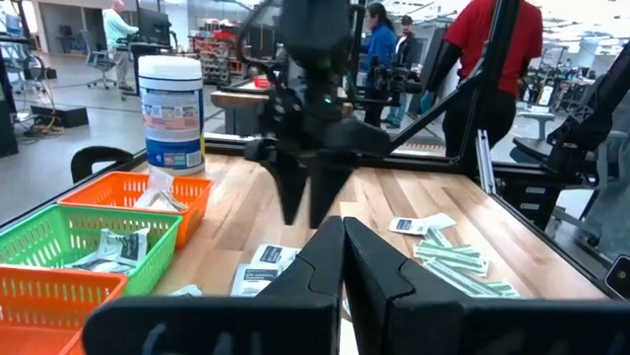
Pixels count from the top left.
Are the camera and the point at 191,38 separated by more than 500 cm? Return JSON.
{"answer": false}
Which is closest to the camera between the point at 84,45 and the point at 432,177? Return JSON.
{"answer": "point at 432,177"}
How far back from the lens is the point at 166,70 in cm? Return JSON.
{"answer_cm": 48.1}
